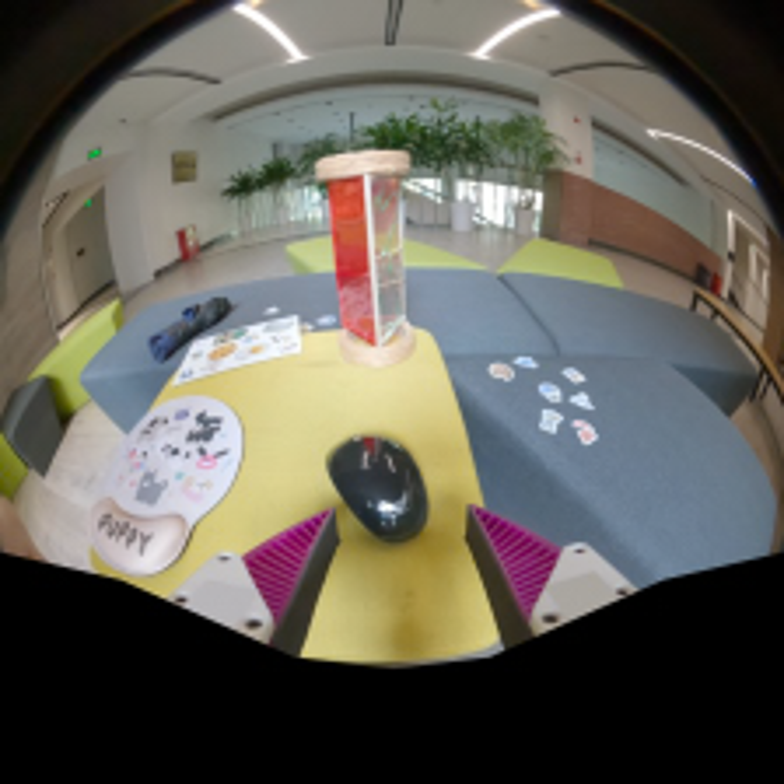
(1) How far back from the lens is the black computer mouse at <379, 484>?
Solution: From the lens, the black computer mouse at <379, 484> is about 7.7 inches away.
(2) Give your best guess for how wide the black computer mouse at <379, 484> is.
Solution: For the black computer mouse at <379, 484>, the width is 2.1 inches.
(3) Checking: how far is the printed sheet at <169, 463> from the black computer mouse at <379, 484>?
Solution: In the real scene, the printed sheet at <169, 463> and the black computer mouse at <379, 484> are separated by 9.1 inches, point to point.
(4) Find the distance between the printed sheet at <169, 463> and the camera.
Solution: The printed sheet at <169, 463> is at a depth of 9.8 inches.
